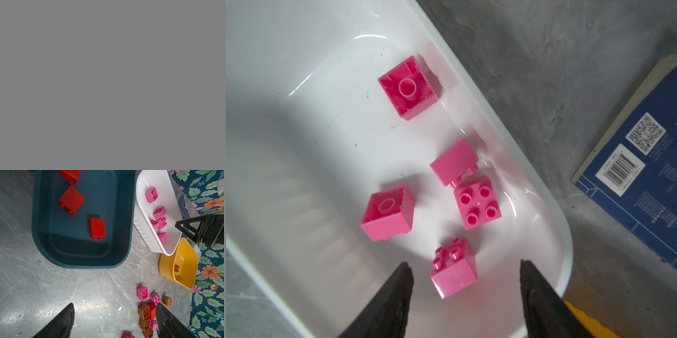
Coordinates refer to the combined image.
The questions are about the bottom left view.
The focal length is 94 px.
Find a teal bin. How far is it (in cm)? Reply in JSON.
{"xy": [81, 251], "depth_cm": 20.7}
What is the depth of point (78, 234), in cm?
20.1
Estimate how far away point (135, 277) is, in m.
0.310
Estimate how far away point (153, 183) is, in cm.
31.3
